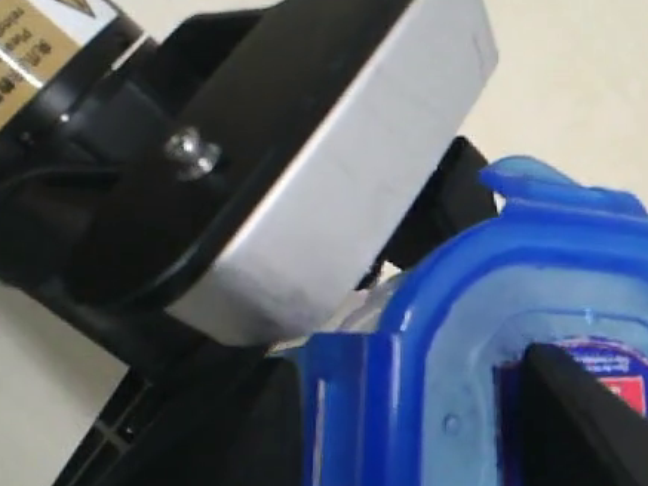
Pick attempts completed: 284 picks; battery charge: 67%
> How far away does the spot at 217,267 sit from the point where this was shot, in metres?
Roughly 0.092 m
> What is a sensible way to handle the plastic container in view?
Grip it gently but firmly by its sides so that the plastic doesn't bend or slip.
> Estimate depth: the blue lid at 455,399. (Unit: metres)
Roughly 0.118 m
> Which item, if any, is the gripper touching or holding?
A clear container with a blue lid
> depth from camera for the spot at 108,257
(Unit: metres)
Roughly 0.100 m
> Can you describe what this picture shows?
A close-up of black and silver robot hardware next to a clear plastic container with a blue-rimmed lid, on a pale surface.
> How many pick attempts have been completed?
284 picks
